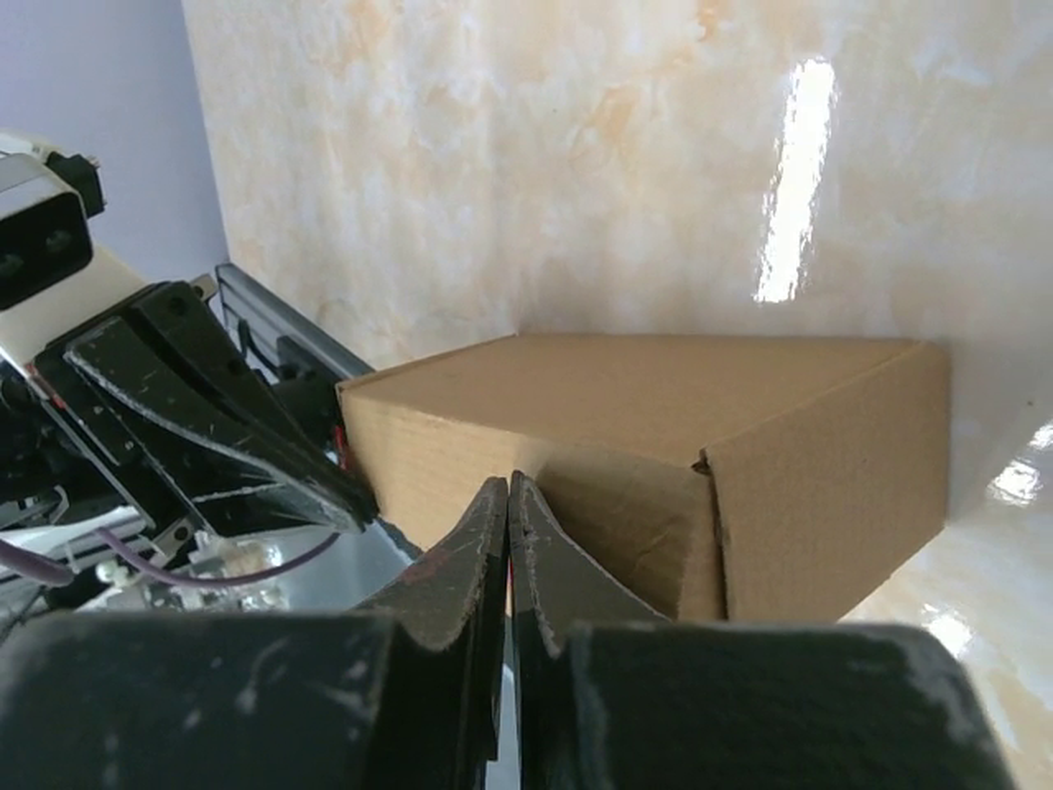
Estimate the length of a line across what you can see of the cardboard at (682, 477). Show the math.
Actual size ≈ 18.2 cm
Endpoints: (366, 472), (946, 482)
Size in pixels = √((946 - 366)² + (482 - 472)²) = 580 px
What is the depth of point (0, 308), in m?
0.229
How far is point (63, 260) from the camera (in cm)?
23.9
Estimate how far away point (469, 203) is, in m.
0.305
